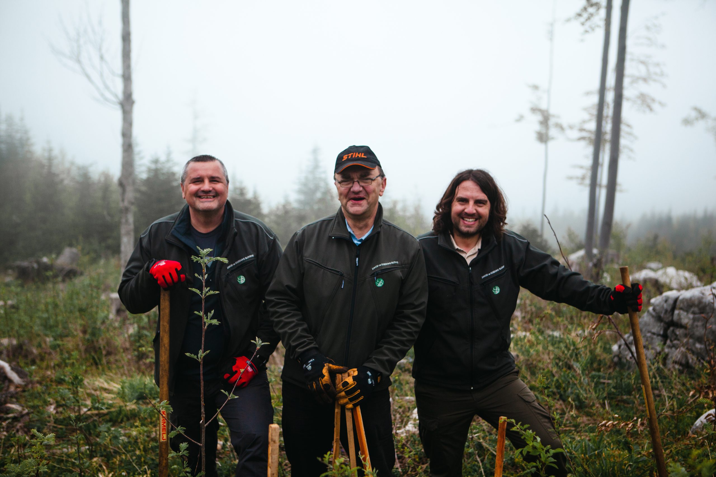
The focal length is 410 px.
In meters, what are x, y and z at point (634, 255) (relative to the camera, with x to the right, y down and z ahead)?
(8.96, 0.56, 13.32)

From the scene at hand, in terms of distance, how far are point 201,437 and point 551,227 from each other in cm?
265

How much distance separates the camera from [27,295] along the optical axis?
23.5 ft

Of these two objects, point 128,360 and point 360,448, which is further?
point 128,360

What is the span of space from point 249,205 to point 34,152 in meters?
23.1

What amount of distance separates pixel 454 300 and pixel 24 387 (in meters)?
5.41

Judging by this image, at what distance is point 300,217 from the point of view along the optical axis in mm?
22125

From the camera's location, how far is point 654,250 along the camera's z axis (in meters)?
14.3

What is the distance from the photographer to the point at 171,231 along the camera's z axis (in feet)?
9.30

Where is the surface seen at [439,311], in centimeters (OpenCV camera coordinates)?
(56, 50, 280)

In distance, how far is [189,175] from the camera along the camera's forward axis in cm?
287

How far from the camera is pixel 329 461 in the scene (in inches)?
132

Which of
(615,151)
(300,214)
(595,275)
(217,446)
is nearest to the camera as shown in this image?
(217,446)

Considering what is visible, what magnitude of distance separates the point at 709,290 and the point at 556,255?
11.7 m

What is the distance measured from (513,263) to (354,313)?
1.23 meters

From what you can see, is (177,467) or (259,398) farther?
(259,398)

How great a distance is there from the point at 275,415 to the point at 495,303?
2.57 m

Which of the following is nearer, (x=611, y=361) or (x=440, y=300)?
(x=440, y=300)

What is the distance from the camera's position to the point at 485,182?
294cm

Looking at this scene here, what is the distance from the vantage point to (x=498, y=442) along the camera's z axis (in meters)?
1.92

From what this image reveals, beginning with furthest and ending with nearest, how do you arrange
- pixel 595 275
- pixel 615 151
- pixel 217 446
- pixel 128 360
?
1. pixel 615 151
2. pixel 595 275
3. pixel 128 360
4. pixel 217 446

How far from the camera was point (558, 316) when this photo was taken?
6379 mm

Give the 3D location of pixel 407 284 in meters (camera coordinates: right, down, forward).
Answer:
(0.31, 0.29, 2.62)
